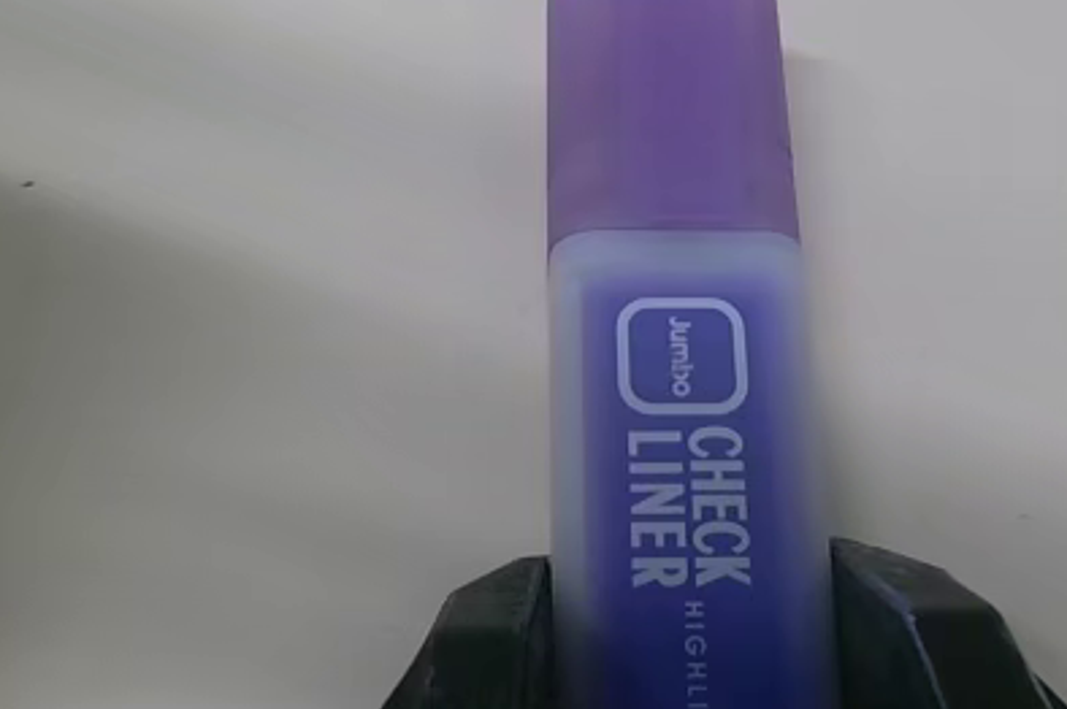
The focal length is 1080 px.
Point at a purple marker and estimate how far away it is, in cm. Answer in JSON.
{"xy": [683, 634], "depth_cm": 8.6}
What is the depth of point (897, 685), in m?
0.075
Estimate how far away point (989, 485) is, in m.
0.118
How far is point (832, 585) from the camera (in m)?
0.091
